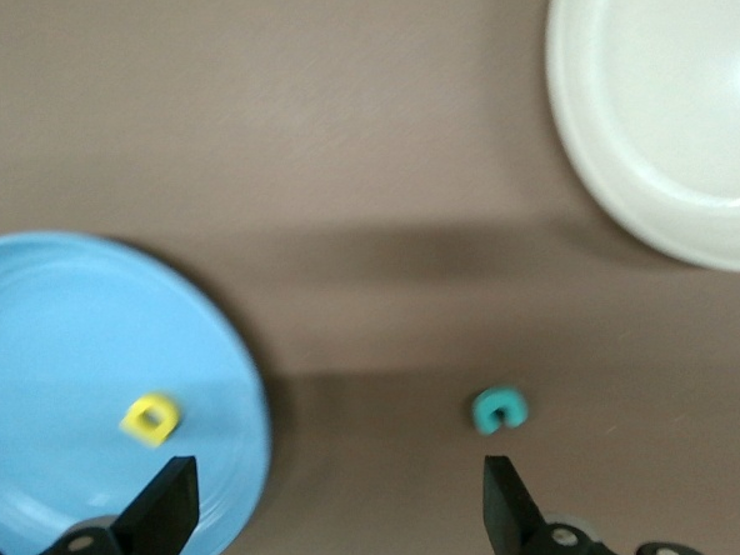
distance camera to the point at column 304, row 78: 0.22 metres
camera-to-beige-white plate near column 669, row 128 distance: 0.22 metres
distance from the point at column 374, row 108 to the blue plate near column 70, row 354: 0.20 metres
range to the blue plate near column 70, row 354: 0.25 metres
